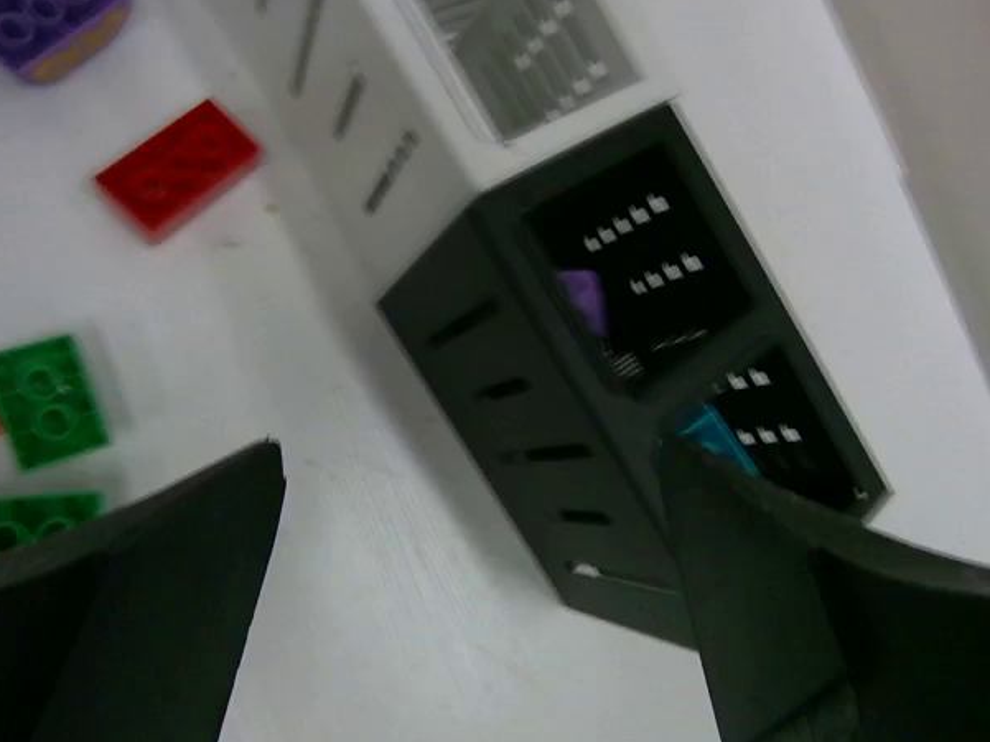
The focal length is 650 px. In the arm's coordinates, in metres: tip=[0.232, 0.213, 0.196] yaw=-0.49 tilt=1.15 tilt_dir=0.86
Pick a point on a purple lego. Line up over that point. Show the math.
Purple lego: pixel (50, 17)
Spot straight below the gripper: (325, 487)
Error right in the image ≈ -0.129 m
Error up in the image ≈ 0.192 m
Image right, in the arm's axes = (cos(yaw), sin(yaw)) = (cos(-0.49), sin(-0.49)) = (0.882, -0.471)
Image up, in the arm's axes = (-sin(yaw), cos(yaw)) = (0.471, 0.882)
Move = error right × image right + error up × image up = -0.129 × (0.882, -0.471) + 0.192 × (0.471, 0.882) = (-0.023, 0.230) m
Target = tip + move = (0.232, 0.213) + (-0.023, 0.230) = (0.209, 0.443) m
Length of the move = √((-0.023)² + 0.230²) = 0.231 m
Lined up to begin with (within 0.02 m)? 0.231 ≥ 0.02, so no
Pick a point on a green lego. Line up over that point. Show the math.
Green lego: pixel (46, 408)
Spot straight below the gripper: (325, 487)
Error right in the image ≈ -0.111 m
Error up in the image ≈ 0.027 m
Image right, in the arm's axes = (cos(yaw), sin(yaw)) = (cos(-0.49), sin(-0.49)) = (0.882, -0.471)
Image up, in the arm's axes = (-sin(yaw), cos(yaw)) = (0.471, 0.882)
Move = error right × image right + error up × image up = -0.111 × (0.882, -0.471) + 0.027 × (0.471, 0.882) = (-0.085, 0.076) m
Target = tip + move = (0.232, 0.213) + (-0.085, 0.076) = (0.147, 0.289) m
Length of the move = √((-0.085)² + 0.076²) = 0.114 m
Lined up to begin with (within 0.02 m)? 0.114 ≥ 0.02, so no
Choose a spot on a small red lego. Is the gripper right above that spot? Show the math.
Small red lego: pixel (163, 182)
Spot straight below the gripper: (325, 487)
Error right in the image ≈ -0.079 m
Error up in the image ≈ 0.125 m
Image right, in the arm's axes = (cos(yaw), sin(yaw)) = (cos(-0.49), sin(-0.49)) = (0.882, -0.471)
Image up, in the arm's axes = (-sin(yaw), cos(yaw)) = (0.471, 0.882)
Move = error right × image right + error up × image up = -0.079 × (0.882, -0.471) + 0.125 × (0.471, 0.882) = (-0.011, 0.147) m
Target = tip + move = (0.232, 0.213) + (-0.011, 0.147) = (0.221, 0.360) m
Length of the move = √((-0.011)² + 0.147²) = 0.147 m
Lined up (within 0.02 m)? 0.147 ≥ 0.02, so no
